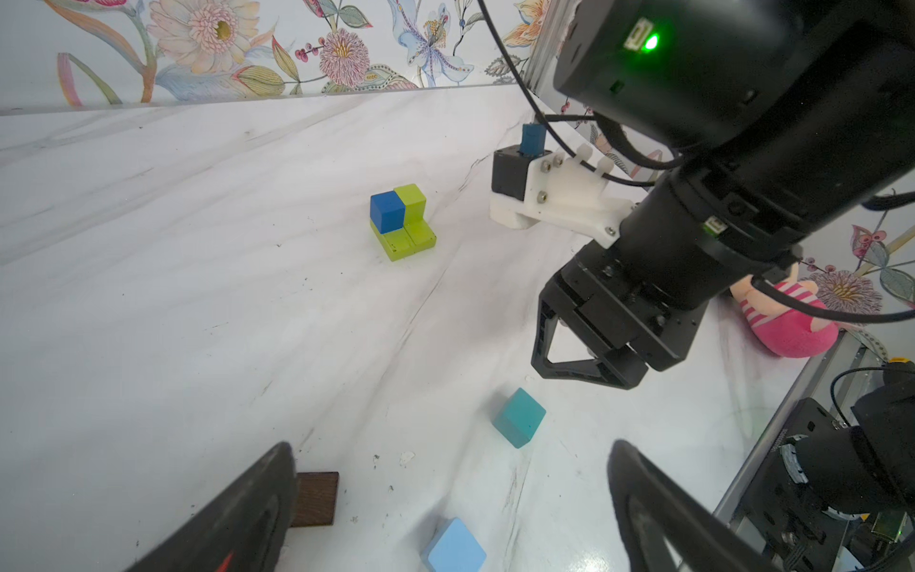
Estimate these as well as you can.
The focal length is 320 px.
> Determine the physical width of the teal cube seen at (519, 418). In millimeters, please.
40 mm.
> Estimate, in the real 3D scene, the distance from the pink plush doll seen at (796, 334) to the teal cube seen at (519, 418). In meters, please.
0.375 m.
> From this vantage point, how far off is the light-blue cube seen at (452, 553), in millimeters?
209 mm.
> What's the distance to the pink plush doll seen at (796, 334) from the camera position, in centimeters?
38.4 cm.
